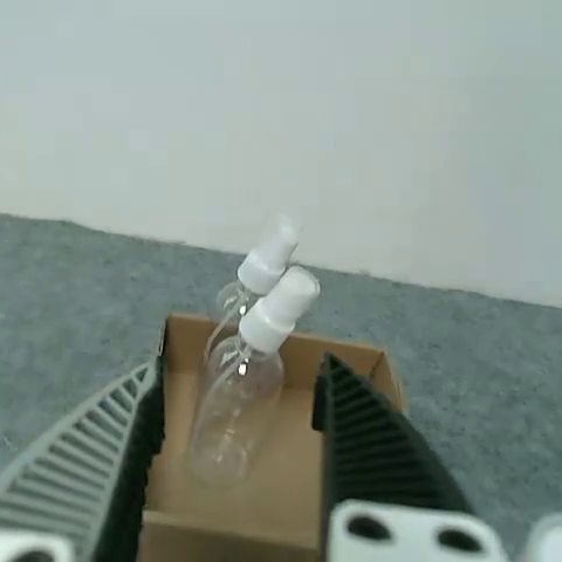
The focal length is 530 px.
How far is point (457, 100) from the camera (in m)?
0.445
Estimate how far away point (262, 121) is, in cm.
46.9
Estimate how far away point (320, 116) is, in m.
0.462
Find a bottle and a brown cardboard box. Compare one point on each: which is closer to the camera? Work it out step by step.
Bottle: pixel (242, 369), depth ≈ 26.4 cm
Brown cardboard box: pixel (264, 520), depth ≈ 29.3 cm
Compare the depths: 26.4 < 29.3
Answer: bottle
